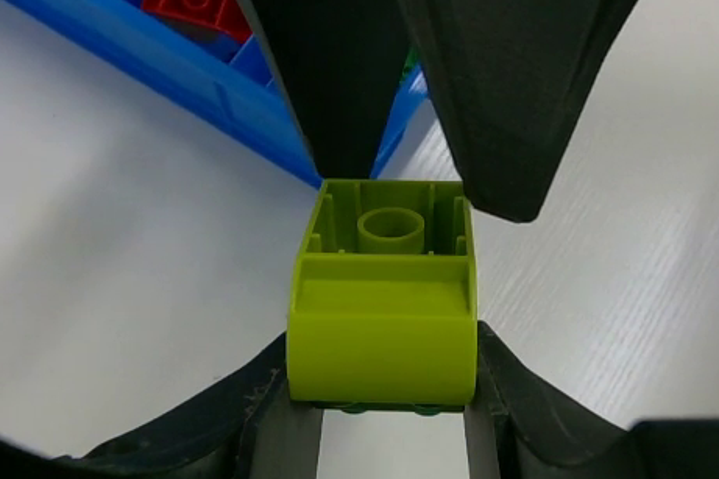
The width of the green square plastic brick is 31 mm.
